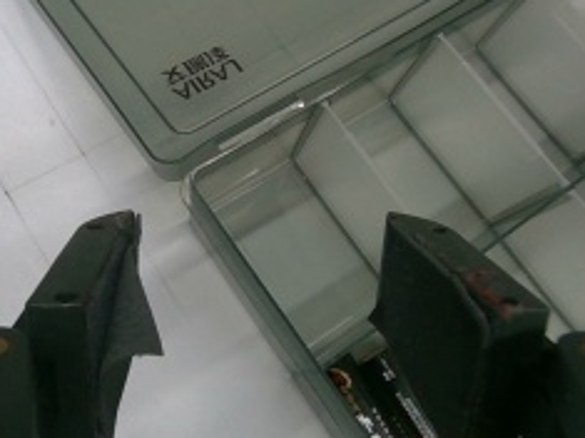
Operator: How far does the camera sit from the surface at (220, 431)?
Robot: Looks like 17.0 centimetres.
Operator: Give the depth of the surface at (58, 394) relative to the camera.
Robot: It's about 7.2 centimetres away.
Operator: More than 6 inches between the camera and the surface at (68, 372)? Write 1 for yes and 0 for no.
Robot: 0
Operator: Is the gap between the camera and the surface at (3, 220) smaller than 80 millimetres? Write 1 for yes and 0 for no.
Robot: 0
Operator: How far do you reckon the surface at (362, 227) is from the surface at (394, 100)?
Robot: Around 5.8 centimetres.
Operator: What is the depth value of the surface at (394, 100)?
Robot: Roughly 21.8 centimetres from the viewpoint.
